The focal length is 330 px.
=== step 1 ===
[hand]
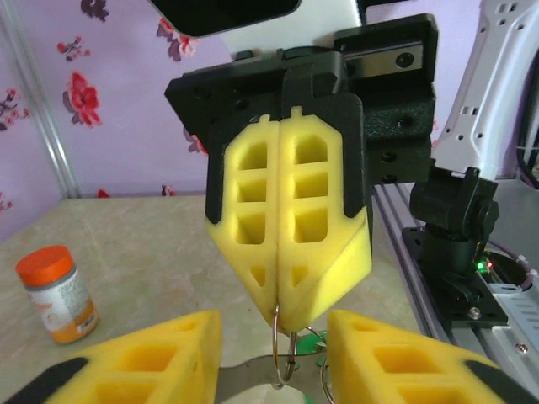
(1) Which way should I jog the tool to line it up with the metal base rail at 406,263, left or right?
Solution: Right!
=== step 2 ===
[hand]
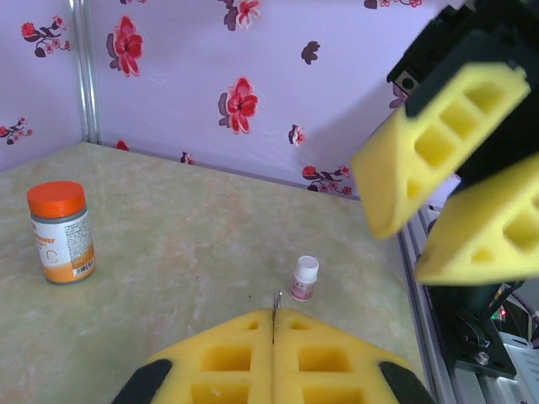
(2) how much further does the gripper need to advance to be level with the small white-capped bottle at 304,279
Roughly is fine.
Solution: 9 in or so.
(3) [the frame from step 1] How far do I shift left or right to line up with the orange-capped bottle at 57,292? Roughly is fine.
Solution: That's 9 in to the left.
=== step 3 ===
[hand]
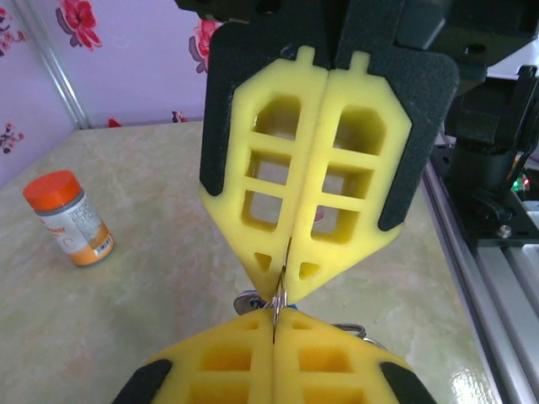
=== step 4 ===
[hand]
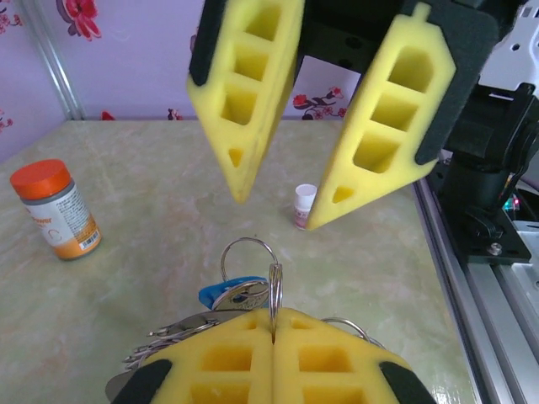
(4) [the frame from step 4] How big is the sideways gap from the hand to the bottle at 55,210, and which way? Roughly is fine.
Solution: Estimate: 9 in to the left.
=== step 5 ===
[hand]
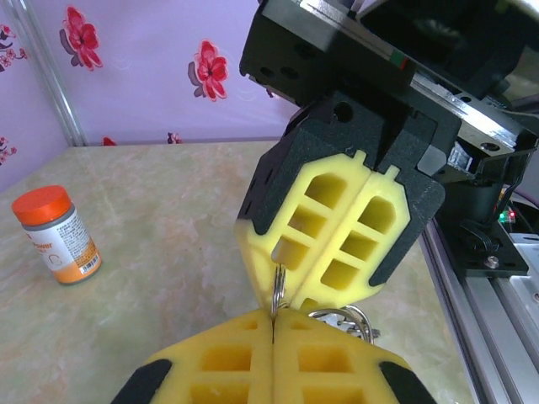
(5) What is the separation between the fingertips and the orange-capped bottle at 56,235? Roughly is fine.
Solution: Around 14 in to the orange-capped bottle at 56,235.
